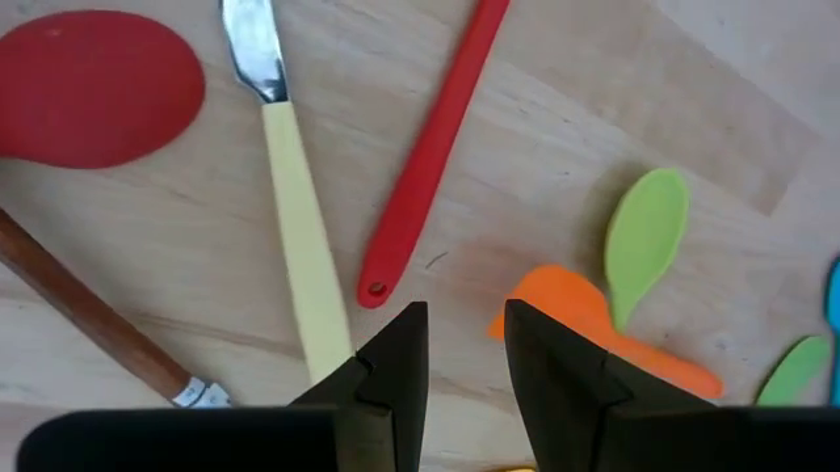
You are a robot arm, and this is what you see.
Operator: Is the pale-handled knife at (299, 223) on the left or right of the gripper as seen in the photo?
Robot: left
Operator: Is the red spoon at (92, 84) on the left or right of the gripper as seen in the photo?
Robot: left
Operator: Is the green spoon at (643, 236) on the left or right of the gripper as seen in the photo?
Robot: right
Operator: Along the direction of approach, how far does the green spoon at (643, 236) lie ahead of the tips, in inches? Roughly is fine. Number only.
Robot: 4
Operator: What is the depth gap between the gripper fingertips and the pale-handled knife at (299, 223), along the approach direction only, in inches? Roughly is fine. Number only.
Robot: 2
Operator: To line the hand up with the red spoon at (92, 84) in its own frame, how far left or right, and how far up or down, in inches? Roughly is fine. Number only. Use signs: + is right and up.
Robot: -4, 2
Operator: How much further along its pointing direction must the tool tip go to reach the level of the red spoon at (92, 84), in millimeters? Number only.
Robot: 39
